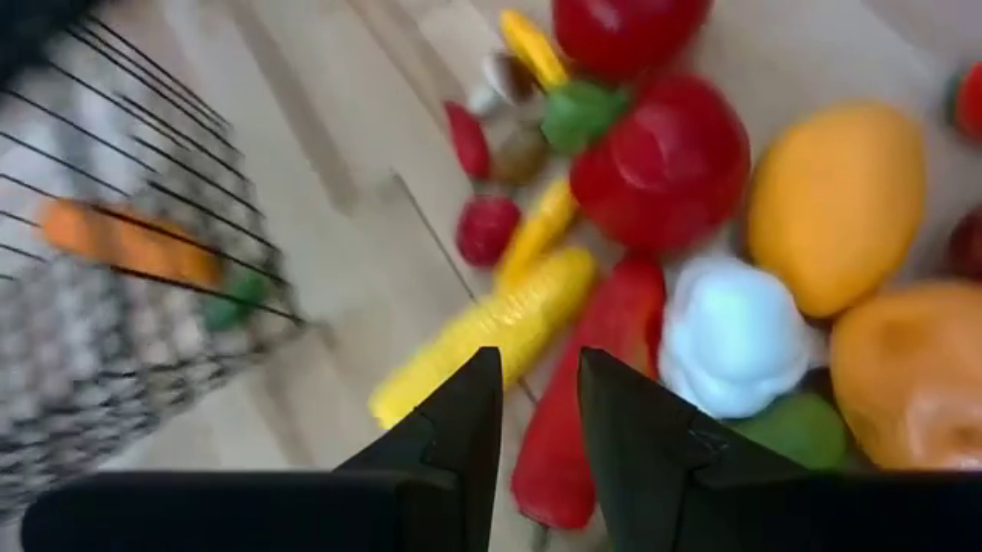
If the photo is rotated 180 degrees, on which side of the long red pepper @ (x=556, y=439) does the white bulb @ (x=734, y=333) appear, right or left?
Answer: left
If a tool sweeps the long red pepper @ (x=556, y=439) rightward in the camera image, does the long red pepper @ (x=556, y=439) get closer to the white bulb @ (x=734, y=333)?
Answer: yes
